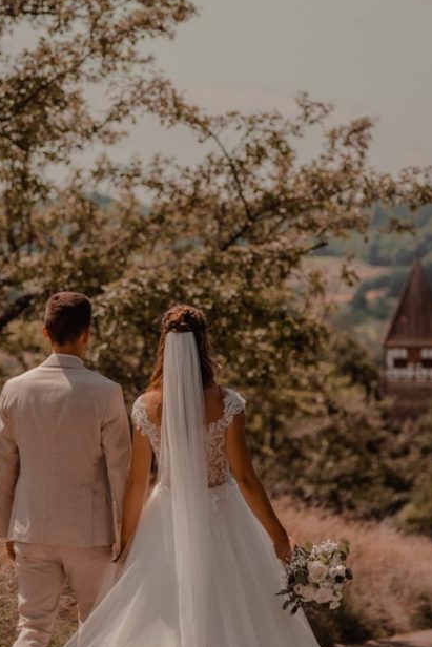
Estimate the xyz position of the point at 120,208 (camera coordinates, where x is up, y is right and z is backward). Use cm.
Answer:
(150, -125, -1700)

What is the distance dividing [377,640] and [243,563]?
30.9 ft

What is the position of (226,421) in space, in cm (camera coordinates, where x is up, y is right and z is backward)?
(-49, 5, -647)

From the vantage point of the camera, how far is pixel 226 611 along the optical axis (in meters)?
6.08

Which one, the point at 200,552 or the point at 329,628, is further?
the point at 329,628

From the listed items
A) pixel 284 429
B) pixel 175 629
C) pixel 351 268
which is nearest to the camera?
pixel 175 629

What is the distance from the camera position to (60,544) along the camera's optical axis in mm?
6354

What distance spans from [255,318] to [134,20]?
3792mm

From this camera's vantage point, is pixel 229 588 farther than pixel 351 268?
No

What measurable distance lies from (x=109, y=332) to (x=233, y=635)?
7.98 metres

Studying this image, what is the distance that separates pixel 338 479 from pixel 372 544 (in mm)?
17920

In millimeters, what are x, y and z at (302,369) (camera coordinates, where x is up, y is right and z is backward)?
(-630, 1187, -17840)

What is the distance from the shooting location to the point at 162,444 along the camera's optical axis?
639cm

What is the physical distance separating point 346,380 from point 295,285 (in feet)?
48.4

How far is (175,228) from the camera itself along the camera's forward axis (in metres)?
16.6

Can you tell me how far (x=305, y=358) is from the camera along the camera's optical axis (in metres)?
15.9

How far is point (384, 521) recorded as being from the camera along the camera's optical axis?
2994 centimetres

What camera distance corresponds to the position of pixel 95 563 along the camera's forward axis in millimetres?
6502

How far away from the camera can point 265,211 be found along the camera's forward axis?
16.4 m

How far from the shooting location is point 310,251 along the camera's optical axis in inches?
619

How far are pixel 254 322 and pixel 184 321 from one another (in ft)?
28.1

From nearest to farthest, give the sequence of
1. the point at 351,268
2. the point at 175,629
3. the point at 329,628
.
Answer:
the point at 175,629 < the point at 329,628 < the point at 351,268
